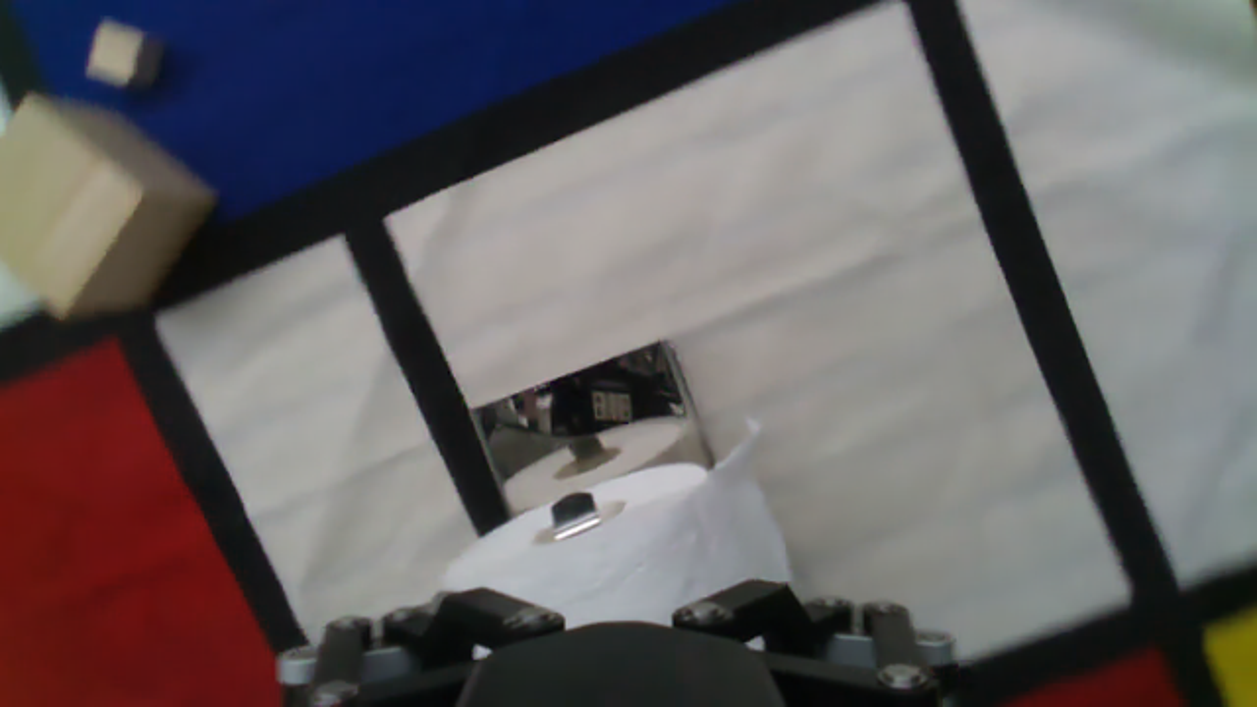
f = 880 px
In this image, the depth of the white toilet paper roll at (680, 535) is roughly 310 mm.
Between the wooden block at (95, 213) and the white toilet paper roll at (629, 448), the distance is 237 mm.
